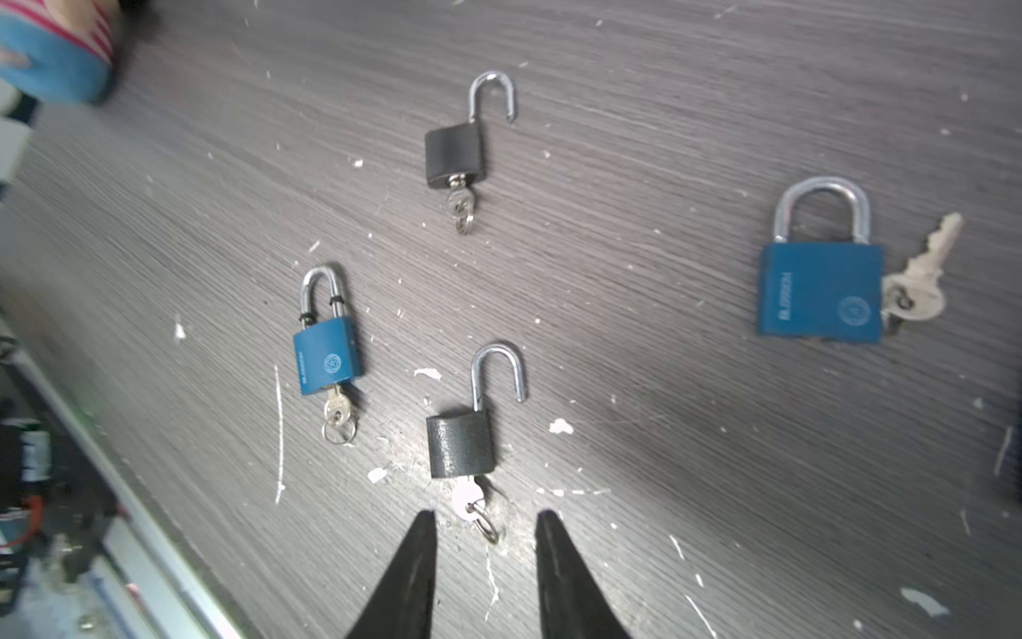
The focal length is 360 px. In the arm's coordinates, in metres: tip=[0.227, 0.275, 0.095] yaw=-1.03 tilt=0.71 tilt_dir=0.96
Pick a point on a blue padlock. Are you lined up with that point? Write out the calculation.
Blue padlock: at (817, 278)
Where the gripper would land if it went straight down: (541, 463)
Error right in the picture ≈ 0.110 m
Error up in the picture ≈ 0.073 m
Picture right, in the arm's axes = (cos(yaw), sin(yaw)) = (cos(-1.03), sin(-1.03)) = (0.515, -0.857)
Picture up, in the arm's axes = (-sin(yaw), cos(yaw)) = (0.857, 0.515)
Move = error right × picture right + error up × picture up = 0.110 × (0.515, -0.857) + 0.073 × (0.857, 0.515) = (0.119, -0.057) m
New position = tip + move = (0.227, 0.275) + (0.119, -0.057) = (0.346, 0.218) m
Length of the move = √(0.119² + (-0.057)²) = 0.132 m
Lined up (within 0.02 m)? 0.132 ≥ 0.02, so no
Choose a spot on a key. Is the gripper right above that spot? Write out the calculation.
Key: at (906, 302)
Where the gripper would land if it went straight down: (541, 463)
Error right in the picture ≈ 0.142 m
Error up in the picture ≈ 0.064 m
Picture right, in the arm's axes = (cos(yaw), sin(yaw)) = (cos(-1.03), sin(-1.03)) = (0.515, -0.857)
Picture up, in the arm's axes = (-sin(yaw), cos(yaw)) = (0.857, 0.515)
Move = error right × picture right + error up × picture up = 0.142 × (0.515, -0.857) + 0.064 × (0.857, 0.515) = (0.128, -0.089) m
New position = tip + move = (0.227, 0.275) + (0.128, -0.089) = (0.355, 0.186) m
Length of the move = √(0.128² + (-0.089)²) = 0.156 m
Lined up (within 0.02 m)? 0.156 ≥ 0.02, so no
